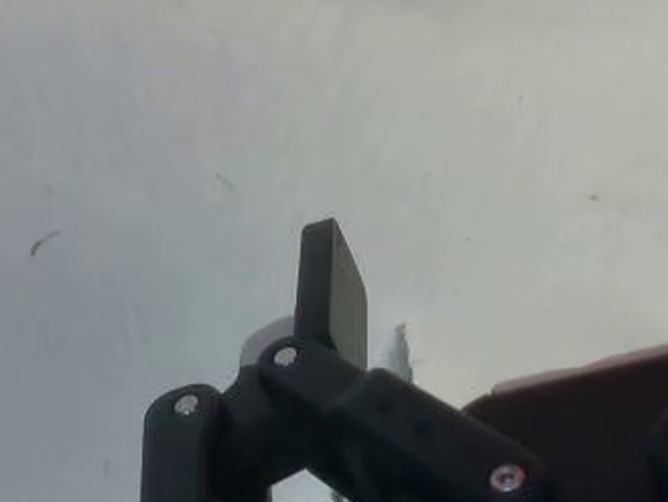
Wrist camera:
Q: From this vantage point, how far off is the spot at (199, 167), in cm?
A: 50
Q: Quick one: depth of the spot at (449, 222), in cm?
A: 52
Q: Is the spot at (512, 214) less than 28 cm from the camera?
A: No
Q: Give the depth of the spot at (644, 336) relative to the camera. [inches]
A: 22
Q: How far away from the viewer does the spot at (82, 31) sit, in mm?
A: 460
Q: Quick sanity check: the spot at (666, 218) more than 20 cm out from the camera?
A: Yes
